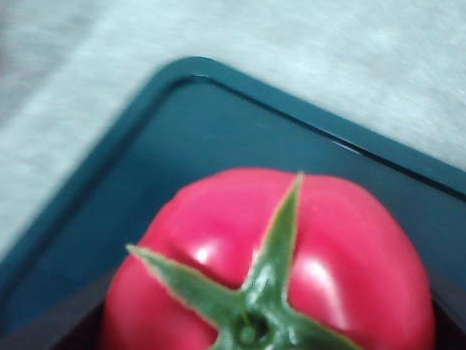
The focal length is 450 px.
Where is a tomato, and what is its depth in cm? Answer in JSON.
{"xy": [350, 294], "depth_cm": 8.2}
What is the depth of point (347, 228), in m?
0.089
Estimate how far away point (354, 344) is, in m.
0.079
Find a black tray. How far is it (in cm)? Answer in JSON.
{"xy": [202, 120], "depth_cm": 21.2}
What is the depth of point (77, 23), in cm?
25.3
